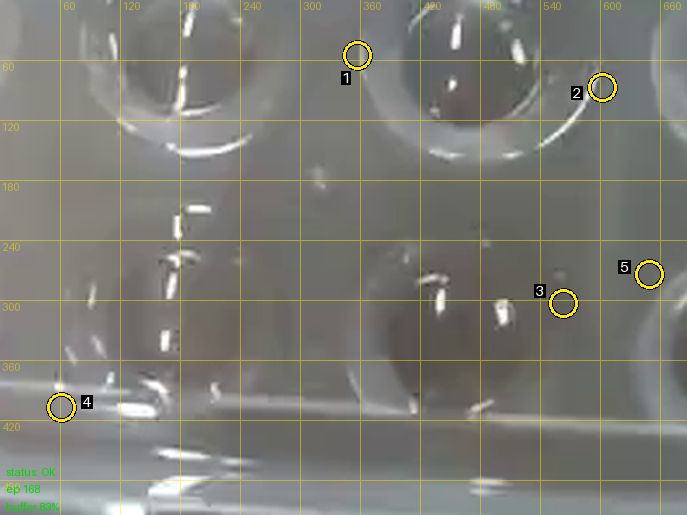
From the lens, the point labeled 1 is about 0.176m away.
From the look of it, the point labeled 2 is 0.178m from the camera.
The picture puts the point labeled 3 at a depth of 0.174m.
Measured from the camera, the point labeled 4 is 0.165m away.
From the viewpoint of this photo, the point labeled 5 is 0.176m away.
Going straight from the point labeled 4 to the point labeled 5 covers 0.100m.
